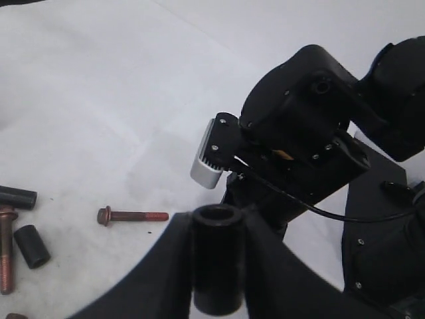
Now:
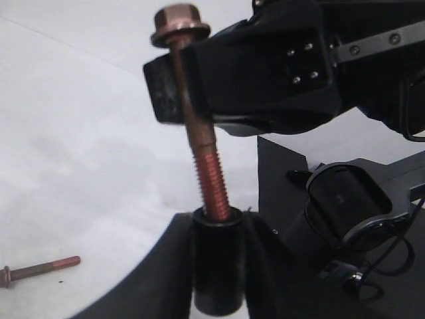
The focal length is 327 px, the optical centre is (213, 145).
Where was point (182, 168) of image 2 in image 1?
hidden
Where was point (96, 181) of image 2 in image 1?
[190, 148]
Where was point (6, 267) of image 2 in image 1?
[108, 207]
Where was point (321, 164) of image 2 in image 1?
[422, 183]
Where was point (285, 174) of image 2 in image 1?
[380, 184]
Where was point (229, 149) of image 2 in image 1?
hidden
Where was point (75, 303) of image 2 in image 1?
hidden
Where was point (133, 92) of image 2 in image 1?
[234, 71]
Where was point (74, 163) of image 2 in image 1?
[174, 128]
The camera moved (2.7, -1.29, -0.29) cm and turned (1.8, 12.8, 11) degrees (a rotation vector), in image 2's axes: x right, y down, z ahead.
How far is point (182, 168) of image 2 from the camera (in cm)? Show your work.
Same point in image 1: hidden, so can't triangulate
Estimated depth ≈ 52.1 cm
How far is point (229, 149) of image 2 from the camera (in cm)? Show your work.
Same point in image 1: hidden, so can't triangulate
Estimated depth ≈ 61.7 cm
